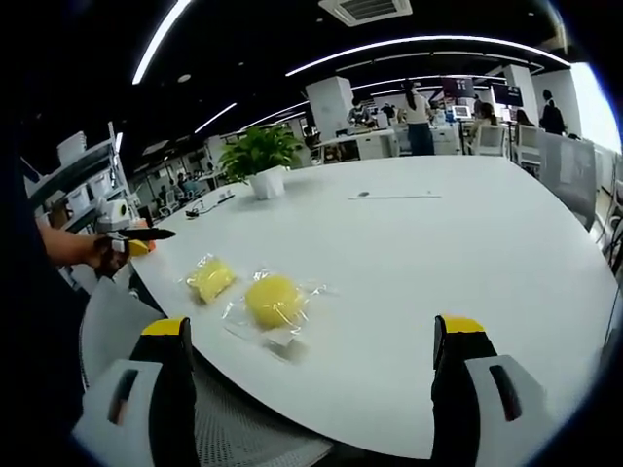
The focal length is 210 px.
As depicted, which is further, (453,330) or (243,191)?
(243,191)

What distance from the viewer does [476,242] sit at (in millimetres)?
292

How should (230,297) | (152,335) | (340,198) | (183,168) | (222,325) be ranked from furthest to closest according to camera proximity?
(183,168) > (340,198) > (230,297) > (222,325) > (152,335)

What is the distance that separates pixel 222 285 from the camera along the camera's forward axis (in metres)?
0.372

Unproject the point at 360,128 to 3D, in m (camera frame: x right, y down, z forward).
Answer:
(0.995, -2.106, 3.845)

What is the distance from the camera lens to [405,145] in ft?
8.766

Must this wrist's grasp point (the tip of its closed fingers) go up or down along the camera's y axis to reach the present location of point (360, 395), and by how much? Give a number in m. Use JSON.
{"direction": "down", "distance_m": 0.115}

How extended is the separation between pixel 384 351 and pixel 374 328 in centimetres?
3.8

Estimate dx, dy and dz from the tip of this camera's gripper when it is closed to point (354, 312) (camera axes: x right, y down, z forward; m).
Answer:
(0.046, 0.059, 0.134)

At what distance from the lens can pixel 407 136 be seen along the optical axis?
100.14 inches

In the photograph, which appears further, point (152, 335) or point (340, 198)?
point (340, 198)

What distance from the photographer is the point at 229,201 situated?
1101 mm

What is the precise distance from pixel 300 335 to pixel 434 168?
0.797 meters

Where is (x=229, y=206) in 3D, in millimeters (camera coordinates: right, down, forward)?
(-433, -118, 996)

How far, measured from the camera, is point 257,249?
0.500 metres

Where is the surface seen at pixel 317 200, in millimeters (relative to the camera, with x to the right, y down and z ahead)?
(17, -99, 702)

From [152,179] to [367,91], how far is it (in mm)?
7427

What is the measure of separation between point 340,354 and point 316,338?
0.042 m

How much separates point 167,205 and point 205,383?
591.6 cm

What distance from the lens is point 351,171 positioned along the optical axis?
0.958 metres

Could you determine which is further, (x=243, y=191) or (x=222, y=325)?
(x=243, y=191)

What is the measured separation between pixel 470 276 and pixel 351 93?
6372 millimetres

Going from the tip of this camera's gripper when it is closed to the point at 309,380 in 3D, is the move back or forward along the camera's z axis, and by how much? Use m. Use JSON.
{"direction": "forward", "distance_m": 0.058}

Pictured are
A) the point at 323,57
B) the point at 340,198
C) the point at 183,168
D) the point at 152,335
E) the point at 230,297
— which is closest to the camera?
the point at 152,335

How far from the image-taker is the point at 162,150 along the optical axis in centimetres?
483.7

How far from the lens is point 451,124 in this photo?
11.750 feet

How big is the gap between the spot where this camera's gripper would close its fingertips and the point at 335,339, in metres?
0.133
